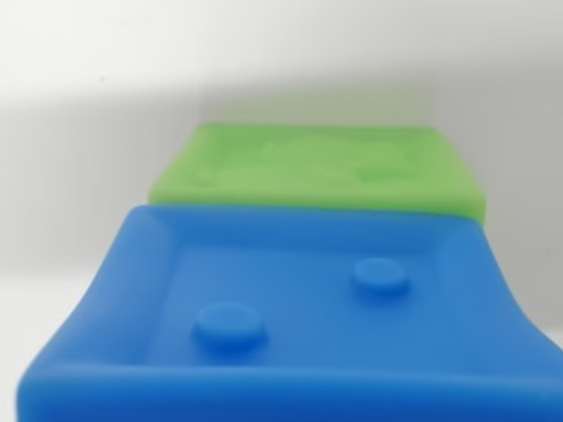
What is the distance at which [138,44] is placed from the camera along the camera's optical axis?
0.537ft

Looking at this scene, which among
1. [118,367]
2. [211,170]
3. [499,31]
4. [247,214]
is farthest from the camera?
[499,31]

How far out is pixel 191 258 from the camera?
97 millimetres

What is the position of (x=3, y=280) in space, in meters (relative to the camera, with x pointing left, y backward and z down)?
(0.067, -0.183, 0.017)

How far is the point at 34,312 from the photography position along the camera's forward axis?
0.19m

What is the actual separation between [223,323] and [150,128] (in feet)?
0.33

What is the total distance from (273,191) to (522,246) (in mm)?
82

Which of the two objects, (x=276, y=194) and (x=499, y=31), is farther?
(x=499, y=31)

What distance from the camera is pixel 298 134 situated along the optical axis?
0.518 ft

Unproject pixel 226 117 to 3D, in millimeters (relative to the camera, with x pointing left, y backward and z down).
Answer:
(12, -167, -21)

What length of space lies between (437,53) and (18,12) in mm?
91

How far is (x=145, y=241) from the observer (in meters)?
0.10

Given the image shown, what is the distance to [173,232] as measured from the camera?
0.10 m

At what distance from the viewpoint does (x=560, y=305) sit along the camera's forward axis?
177 mm

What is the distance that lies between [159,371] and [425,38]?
0.11m

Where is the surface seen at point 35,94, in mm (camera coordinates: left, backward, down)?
(55, -169, -26)

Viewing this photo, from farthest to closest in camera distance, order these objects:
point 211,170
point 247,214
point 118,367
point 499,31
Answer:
point 499,31, point 211,170, point 247,214, point 118,367

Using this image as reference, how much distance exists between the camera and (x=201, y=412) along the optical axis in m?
0.07

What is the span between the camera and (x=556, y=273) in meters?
0.17

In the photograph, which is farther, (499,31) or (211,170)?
(499,31)

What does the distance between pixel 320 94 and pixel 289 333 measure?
0.306ft

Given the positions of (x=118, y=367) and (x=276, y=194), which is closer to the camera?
(x=118, y=367)

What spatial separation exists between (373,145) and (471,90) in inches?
1.14
